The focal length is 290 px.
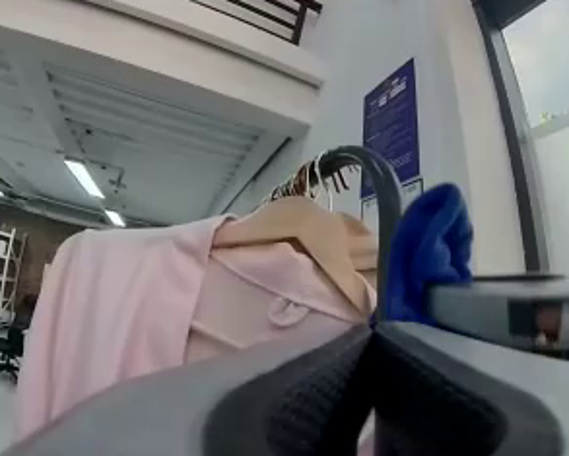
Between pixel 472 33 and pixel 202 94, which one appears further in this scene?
pixel 202 94

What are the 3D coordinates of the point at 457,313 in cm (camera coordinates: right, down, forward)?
(9.4, 5.2, 14.5)

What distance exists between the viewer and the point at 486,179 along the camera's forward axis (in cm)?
61.6

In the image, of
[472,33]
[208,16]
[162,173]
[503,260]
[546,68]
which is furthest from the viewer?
[162,173]

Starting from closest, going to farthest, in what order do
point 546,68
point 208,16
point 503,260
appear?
point 503,260
point 546,68
point 208,16

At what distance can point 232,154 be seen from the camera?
2701 mm

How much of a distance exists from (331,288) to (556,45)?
46.86 inches

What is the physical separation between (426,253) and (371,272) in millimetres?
116

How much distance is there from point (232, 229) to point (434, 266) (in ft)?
0.598

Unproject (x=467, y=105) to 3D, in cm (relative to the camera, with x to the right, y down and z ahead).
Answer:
(49.0, -33.8, 65.1)

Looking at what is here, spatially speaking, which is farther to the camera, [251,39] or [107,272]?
[251,39]

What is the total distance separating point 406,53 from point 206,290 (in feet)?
3.413

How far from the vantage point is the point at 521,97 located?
2.468 feet

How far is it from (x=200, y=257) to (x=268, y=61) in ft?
5.321

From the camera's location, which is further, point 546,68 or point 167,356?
point 546,68

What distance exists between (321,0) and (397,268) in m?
2.839

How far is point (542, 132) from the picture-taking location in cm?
68.0

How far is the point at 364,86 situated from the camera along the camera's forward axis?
1.137 m

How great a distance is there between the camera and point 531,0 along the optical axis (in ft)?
2.245

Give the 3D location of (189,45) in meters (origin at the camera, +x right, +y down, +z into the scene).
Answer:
(-0.574, -0.967, 1.468)

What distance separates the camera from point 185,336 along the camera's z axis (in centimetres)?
24.5

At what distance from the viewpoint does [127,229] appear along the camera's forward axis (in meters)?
0.288

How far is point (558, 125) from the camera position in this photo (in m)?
0.627
